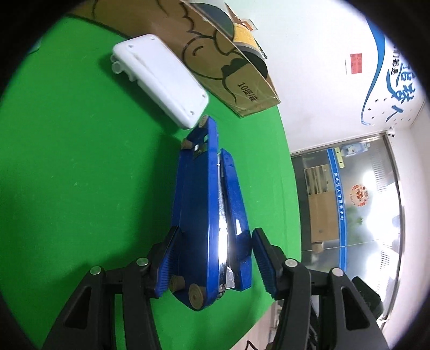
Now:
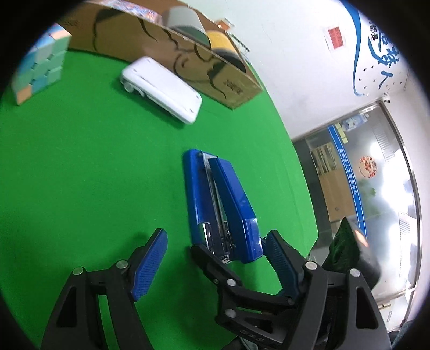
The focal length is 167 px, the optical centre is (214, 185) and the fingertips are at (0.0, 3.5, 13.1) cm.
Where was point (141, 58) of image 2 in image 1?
[145, 35]
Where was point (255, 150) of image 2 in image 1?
[257, 161]
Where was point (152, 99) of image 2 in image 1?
[143, 88]
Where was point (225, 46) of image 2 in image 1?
[249, 43]
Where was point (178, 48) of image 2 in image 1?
[193, 30]
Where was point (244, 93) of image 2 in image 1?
[258, 101]
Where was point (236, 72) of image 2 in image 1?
[255, 75]
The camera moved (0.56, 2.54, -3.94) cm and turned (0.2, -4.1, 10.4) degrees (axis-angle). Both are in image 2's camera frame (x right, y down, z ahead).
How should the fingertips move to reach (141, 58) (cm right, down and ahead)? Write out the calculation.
Match in image 1: (145, 35)
Lens distortion: too large to triangulate
Estimated depth ≈ 14.3 cm
Right of the camera ≈ -8.9 cm
Down from the camera ≈ -15.5 cm
Offset = (right, down, depth) - fingertips = (-8.9, -15.5, 14.3) - (0.0, 3.5, 13.1) = (-8.9, -19.0, 1.2) cm
Between the fingers? no
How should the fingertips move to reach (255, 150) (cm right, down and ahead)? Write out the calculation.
Match in image 1: (257, 161)
Lens distortion: too large to triangulate
Estimated depth ≈ 34.8 cm
Right of the camera ≈ 8.9 cm
Down from the camera ≈ -7.7 cm
Offset = (right, down, depth) - fingertips = (8.9, -7.7, 34.8) - (0.0, 3.5, 13.1) = (8.9, -11.2, 21.7) cm
Between the fingers? no
